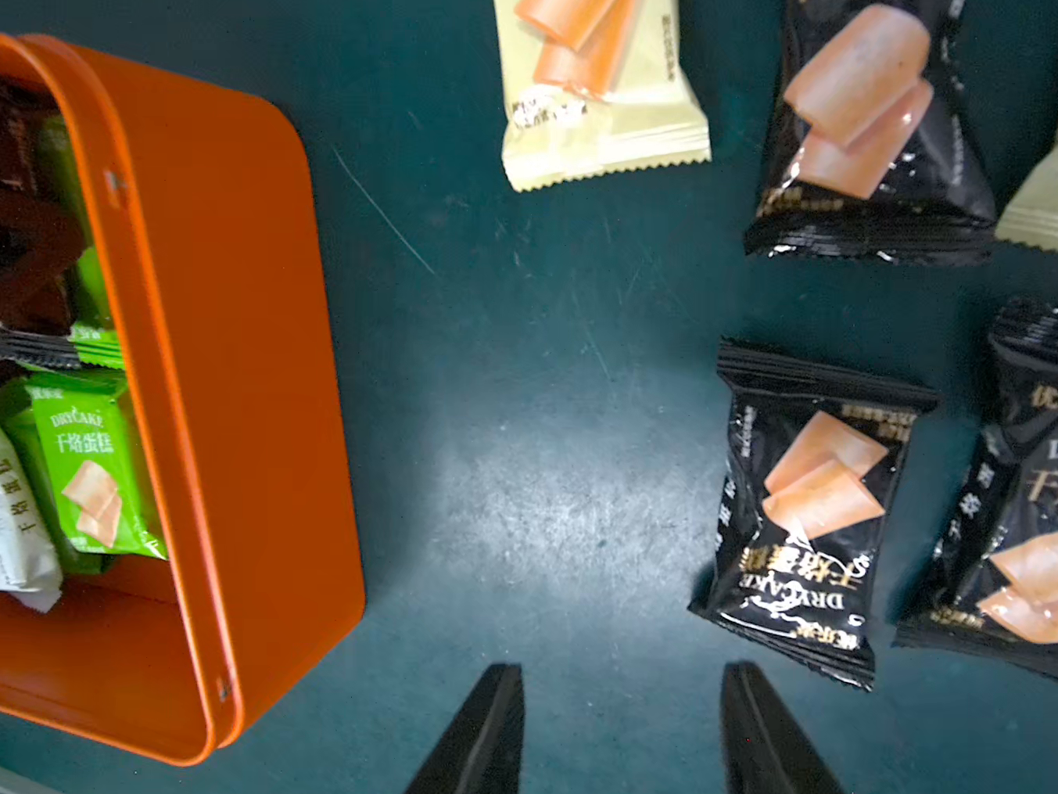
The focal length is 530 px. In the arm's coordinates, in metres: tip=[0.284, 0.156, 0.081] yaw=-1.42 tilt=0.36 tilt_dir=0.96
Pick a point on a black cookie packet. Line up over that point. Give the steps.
Black cookie packet: at (876, 188)
Going straight down, the gripper lands at: (678, 529)
Error right in the image: about 0.042 m
Error up in the image: about 0.089 m
Image right, in the arm's axes = (cos(yaw), sin(yaw)) = (cos(-1.42), sin(-1.42)) = (0.150, -0.989)
Image up, in the arm's axes = (-sin(yaw), cos(yaw)) = (0.989, 0.150)
Move = error right * image right + error up * image up = 0.042 * (0.150, -0.989) + 0.089 * (0.989, 0.150) = (0.094, -0.028) m
Target = tip + move = (0.284, 0.156) + (0.094, -0.028) = (0.378, 0.128) m
Length of the move = sqrt(0.094^2 + (-0.028)^2) = 0.098 m
Already lined up (within 0.02 m)? 0.098 >= 0.02, so no
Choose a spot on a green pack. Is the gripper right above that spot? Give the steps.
Green pack: at (84, 413)
Going straight down, the gripper lands at: (678, 529)
Error right in the image: about -0.200 m
Error up in the image: about 0.028 m
Image right, in the arm's axes = (cos(yaw), sin(yaw)) = (cos(-1.42), sin(-1.42)) = (0.150, -0.989)
Image up, in the arm's axes = (-sin(yaw), cos(yaw)) = (0.989, 0.150)
Move = error right * image right + error up * image up = -0.200 * (0.150, -0.989) + 0.028 * (0.989, 0.150) = (-0.002, 0.202) m
Target = tip + move = (0.284, 0.156) + (-0.002, 0.202) = (0.282, 0.358) m
Length of the move = sqrt((-0.002)^2 + 0.202^2) = 0.202 m
Lined up (within 0.02 m)? 0.202 >= 0.02, so no
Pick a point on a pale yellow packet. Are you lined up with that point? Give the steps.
Pale yellow packet: at (600, 103)
Going straight down, the gripper lands at: (678, 529)
Error right in the image: about -0.022 m
Error up in the image: about 0.110 m
Image right, in the arm's axes = (cos(yaw), sin(yaw)) = (cos(-1.42), sin(-1.42)) = (0.150, -0.989)
Image up, in the arm's axes = (-sin(yaw), cos(yaw)) = (0.989, 0.150)
Move = error right * image right + error up * image up = -0.022 * (0.150, -0.989) + 0.110 * (0.989, 0.150) = (0.105, 0.038) m
Target = tip + move = (0.284, 0.156) + (0.105, 0.038) = (0.389, 0.194) m
Length of the move = sqrt(0.105^2 + 0.038^2) = 0.112 m
Lined up (within 0.02 m)? 0.112 >= 0.02, so no
